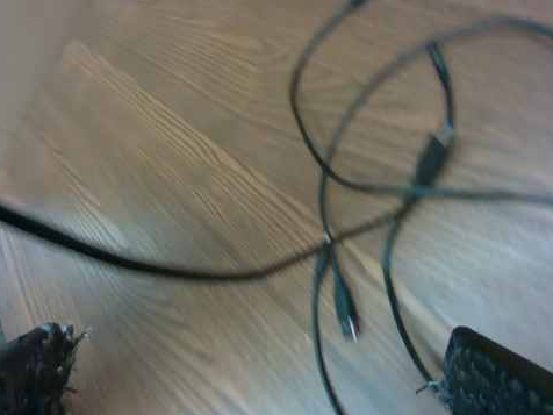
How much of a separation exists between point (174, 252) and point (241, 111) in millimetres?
172

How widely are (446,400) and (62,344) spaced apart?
0.25 meters

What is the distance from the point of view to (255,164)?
0.38 m

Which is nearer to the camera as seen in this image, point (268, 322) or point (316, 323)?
point (316, 323)

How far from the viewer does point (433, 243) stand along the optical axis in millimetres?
277

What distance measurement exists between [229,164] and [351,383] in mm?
238

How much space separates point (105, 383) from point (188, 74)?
38.1 centimetres

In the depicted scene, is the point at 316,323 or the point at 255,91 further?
the point at 255,91

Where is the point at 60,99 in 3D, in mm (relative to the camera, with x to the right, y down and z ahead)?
(-384, -193, 654)

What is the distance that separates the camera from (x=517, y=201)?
257mm

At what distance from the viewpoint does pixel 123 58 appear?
1.884 feet

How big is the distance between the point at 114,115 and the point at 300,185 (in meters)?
0.35

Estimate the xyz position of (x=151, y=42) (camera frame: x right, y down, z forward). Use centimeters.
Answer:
(-18.3, -24.2, 54.3)

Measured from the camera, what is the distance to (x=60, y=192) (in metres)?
0.57

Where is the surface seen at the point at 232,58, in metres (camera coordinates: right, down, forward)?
(-0.052, -0.175, 0.441)

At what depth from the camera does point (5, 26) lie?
63.6cm

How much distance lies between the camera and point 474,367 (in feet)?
0.28

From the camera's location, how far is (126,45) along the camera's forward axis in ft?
1.90

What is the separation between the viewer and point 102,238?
485mm

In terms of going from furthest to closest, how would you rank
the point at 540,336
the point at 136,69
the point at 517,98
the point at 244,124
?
the point at 136,69 > the point at 244,124 > the point at 517,98 > the point at 540,336

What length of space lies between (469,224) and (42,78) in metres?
0.79

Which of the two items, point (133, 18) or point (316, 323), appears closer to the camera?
point (316, 323)

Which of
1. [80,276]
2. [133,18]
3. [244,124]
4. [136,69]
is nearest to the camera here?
[244,124]
